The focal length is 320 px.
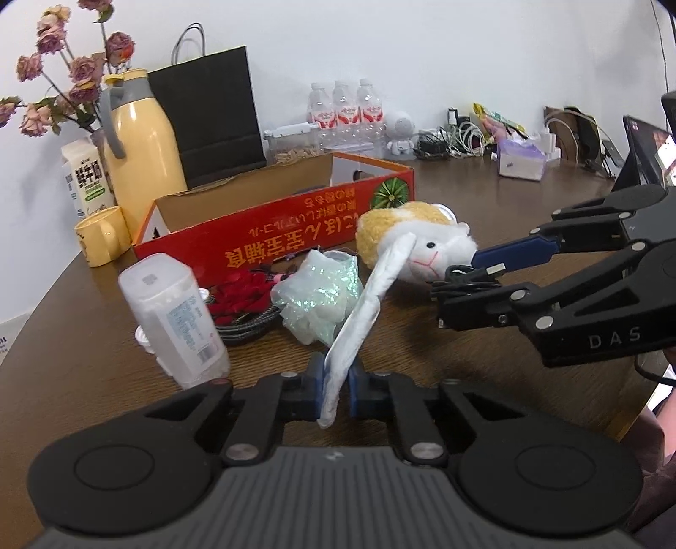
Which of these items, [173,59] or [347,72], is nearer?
[173,59]

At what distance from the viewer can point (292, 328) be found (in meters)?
0.21

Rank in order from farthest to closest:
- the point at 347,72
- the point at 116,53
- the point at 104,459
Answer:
the point at 347,72, the point at 116,53, the point at 104,459

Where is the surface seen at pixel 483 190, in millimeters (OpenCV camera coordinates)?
(262, -164, 503)

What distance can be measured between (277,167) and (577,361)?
0.51 metres

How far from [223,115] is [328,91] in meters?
0.29

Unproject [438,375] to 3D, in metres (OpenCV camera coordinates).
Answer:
(0.065, 0.059, 0.188)

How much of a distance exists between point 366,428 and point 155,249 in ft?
0.80

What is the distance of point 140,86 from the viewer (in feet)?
1.28

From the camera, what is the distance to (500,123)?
31.61 inches

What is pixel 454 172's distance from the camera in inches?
24.45

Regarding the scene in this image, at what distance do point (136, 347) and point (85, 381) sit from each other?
6.2cm

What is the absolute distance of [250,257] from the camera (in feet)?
1.04

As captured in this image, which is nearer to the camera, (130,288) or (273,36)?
(130,288)

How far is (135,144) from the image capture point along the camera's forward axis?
0.41 m

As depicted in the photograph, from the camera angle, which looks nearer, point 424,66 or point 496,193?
point 496,193

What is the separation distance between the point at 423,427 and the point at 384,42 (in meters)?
0.91

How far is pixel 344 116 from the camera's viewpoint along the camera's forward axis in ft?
2.27

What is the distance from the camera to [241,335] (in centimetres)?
22.4

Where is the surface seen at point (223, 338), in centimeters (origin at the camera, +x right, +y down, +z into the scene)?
(-8.3, 4.1, 22.2)

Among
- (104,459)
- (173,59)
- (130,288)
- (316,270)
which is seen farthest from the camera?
(173,59)

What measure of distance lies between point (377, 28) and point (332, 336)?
0.84 meters

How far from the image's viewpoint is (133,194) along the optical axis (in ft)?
1.46
